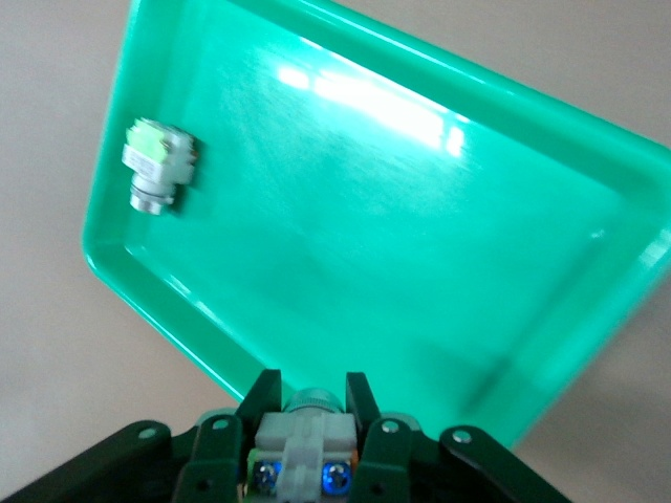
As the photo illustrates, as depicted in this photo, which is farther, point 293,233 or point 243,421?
point 293,233

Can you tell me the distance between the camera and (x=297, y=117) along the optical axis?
25.5 centimetres

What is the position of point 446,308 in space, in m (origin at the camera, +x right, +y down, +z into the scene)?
(0.062, 0.031, 0.236)

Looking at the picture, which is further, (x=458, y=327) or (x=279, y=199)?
(x=279, y=199)

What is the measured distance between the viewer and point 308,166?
10.15 inches

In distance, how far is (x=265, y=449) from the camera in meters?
0.121

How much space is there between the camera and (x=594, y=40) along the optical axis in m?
0.184

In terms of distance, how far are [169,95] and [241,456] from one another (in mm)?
272

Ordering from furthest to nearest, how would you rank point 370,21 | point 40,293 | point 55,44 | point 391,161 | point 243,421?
point 40,293 → point 55,44 → point 391,161 → point 370,21 → point 243,421

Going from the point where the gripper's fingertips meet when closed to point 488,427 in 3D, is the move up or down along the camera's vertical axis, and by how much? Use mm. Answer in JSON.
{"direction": "down", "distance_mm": 32}

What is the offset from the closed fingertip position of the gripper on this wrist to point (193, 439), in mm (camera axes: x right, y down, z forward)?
(-32, -9, -48)

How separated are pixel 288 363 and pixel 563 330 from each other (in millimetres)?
178

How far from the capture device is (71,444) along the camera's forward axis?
439 millimetres

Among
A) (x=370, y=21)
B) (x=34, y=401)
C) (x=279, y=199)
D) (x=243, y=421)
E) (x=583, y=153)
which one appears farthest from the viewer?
(x=34, y=401)

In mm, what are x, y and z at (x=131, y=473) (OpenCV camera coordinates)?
(-51, 53, 99)

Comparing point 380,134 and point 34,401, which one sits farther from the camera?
point 34,401

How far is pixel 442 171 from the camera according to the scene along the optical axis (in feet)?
0.733

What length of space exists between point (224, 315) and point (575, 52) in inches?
10.71

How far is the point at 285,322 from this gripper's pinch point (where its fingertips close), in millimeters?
126

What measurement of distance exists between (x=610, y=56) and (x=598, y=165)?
49mm

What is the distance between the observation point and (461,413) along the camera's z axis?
0.242m

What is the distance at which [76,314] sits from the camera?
1.286ft

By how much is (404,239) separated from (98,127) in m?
0.272

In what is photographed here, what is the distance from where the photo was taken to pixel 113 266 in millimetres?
335

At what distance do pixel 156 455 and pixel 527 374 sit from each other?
0.589ft

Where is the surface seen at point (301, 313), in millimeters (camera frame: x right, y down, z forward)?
(-26, 40, 280)

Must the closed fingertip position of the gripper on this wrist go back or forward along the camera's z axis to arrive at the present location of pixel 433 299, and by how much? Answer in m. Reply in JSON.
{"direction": "forward", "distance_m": 0.074}
